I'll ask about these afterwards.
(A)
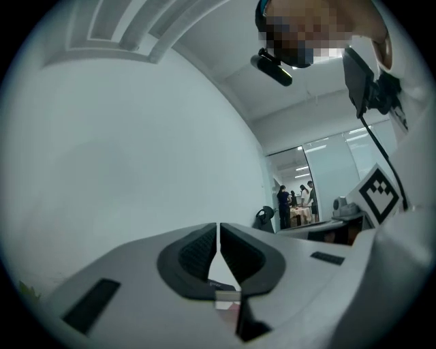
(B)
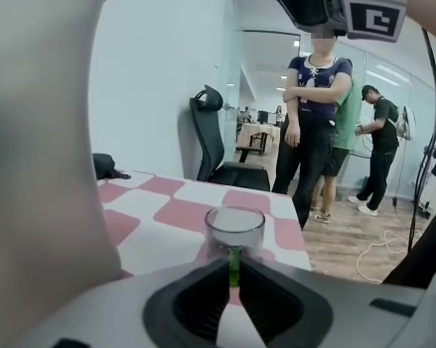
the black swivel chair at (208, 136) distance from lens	1.06 metres
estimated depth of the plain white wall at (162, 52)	0.64 metres
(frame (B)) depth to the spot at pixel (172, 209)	0.23 metres
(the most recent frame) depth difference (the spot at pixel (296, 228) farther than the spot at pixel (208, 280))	0.12 metres
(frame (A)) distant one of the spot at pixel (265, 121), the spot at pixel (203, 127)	the spot at pixel (265, 121)
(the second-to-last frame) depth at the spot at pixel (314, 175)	1.98 metres
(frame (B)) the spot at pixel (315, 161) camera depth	0.89 metres
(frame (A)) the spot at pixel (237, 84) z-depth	1.83 metres
